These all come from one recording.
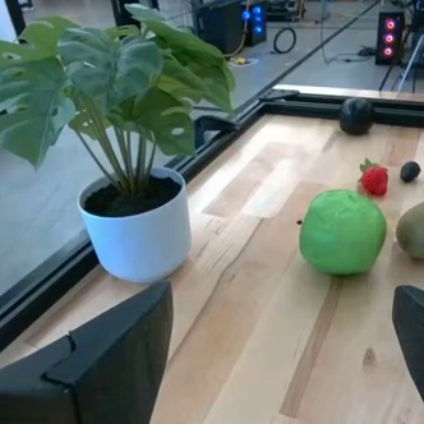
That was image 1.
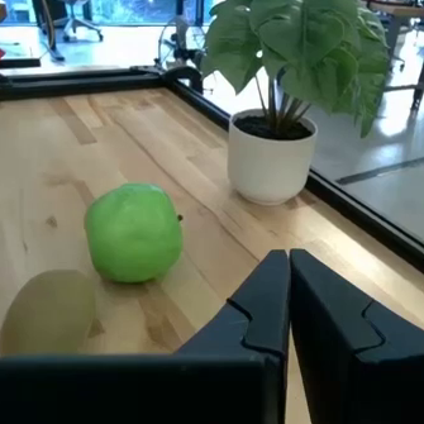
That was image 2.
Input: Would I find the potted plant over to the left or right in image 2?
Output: right
